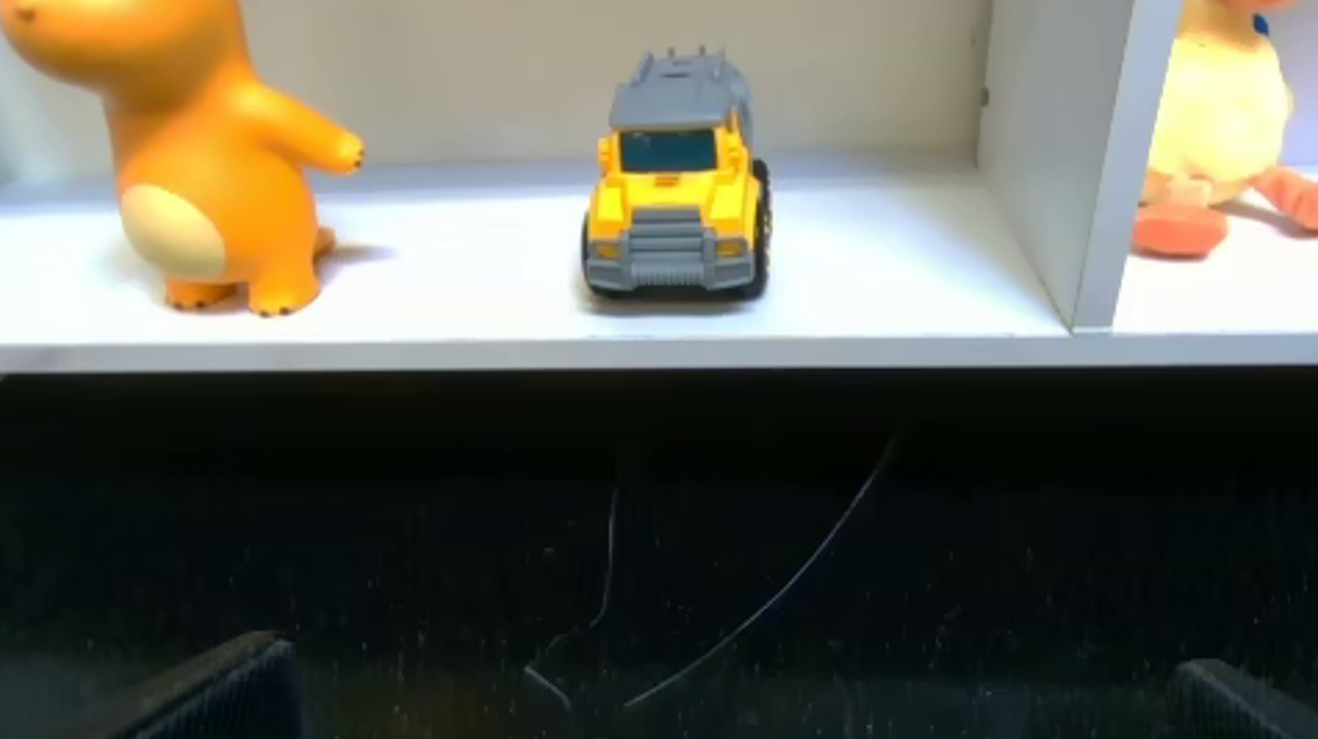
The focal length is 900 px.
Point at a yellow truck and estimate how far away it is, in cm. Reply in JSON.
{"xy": [679, 222], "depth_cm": 28.9}
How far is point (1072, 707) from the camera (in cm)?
27.5
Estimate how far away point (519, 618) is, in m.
0.322
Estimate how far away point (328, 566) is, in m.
0.353
